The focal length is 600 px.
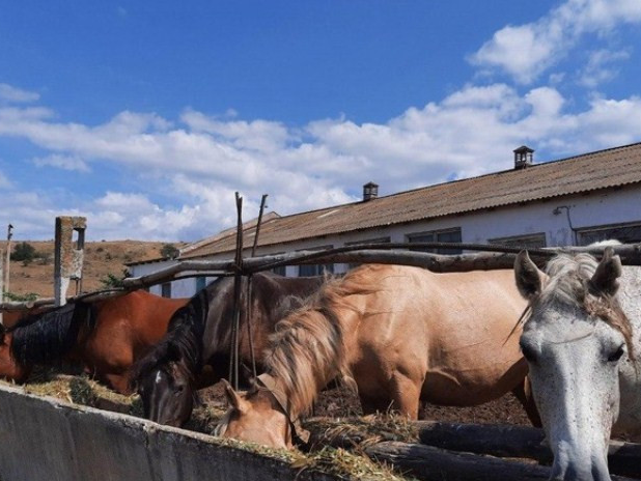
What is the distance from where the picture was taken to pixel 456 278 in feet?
15.8

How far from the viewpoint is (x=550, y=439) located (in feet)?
7.54

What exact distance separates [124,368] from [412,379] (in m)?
4.33

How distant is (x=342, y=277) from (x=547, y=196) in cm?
904

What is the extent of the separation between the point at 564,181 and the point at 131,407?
11.1 meters

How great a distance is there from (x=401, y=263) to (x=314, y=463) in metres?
1.90

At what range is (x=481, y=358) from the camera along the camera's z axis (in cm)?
446

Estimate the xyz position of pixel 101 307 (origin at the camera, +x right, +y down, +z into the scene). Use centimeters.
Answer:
(-275, 84, 750)

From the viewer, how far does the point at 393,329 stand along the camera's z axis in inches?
165

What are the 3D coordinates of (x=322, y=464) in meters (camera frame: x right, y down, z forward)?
(0.01, 0.89, 2.35)

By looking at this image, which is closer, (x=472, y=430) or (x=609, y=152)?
(x=472, y=430)

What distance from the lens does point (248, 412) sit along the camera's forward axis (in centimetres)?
334

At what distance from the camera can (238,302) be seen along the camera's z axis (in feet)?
15.1

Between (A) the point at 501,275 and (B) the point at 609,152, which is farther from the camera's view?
(B) the point at 609,152

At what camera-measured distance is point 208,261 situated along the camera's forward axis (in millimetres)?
5354

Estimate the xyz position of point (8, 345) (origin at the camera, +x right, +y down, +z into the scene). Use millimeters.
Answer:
(-3866, 1308, 7440)

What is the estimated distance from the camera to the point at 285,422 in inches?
133

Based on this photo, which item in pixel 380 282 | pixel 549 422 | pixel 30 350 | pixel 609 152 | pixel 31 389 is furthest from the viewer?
pixel 609 152

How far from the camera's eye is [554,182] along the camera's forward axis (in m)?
13.8

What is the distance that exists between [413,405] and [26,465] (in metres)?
3.04

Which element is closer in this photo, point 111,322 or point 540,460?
point 540,460

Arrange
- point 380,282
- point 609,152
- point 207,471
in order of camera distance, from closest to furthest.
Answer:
point 207,471
point 380,282
point 609,152

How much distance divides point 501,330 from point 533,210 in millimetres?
8998
